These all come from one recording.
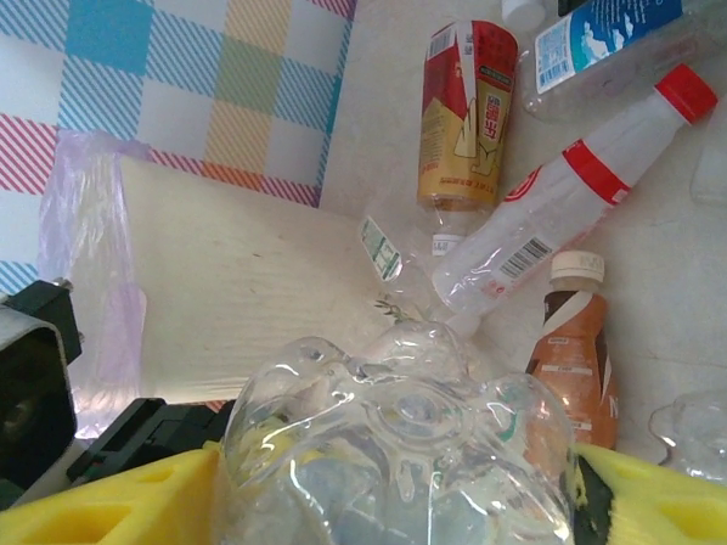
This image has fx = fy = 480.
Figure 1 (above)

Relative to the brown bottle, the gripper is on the left.
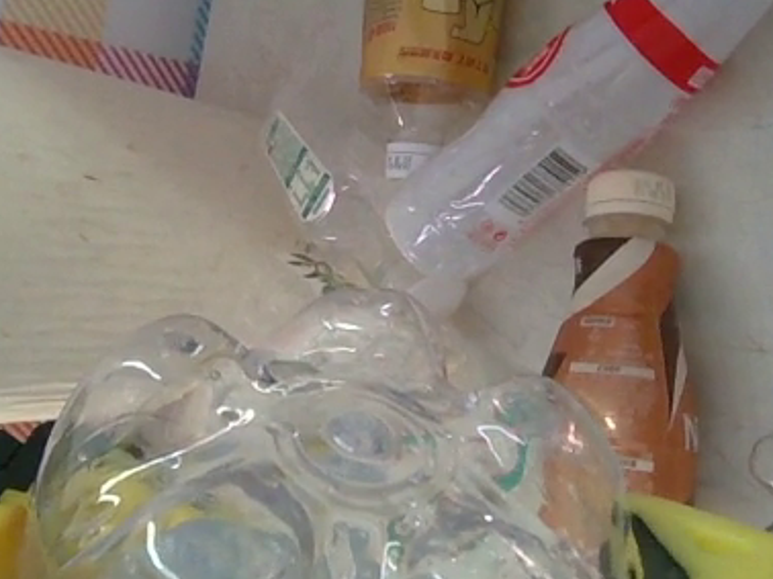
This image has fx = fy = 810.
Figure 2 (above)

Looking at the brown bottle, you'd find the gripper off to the left in this shot.
